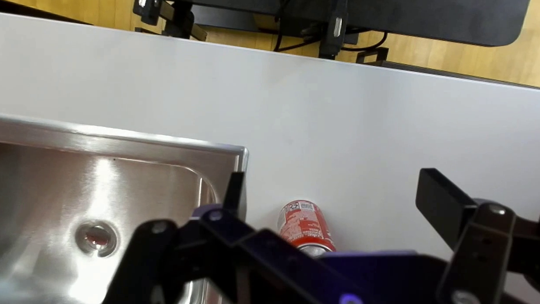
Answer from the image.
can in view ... Y
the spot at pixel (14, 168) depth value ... 18.3 inches
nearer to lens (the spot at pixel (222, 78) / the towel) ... not in this picture
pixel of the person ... not in the image
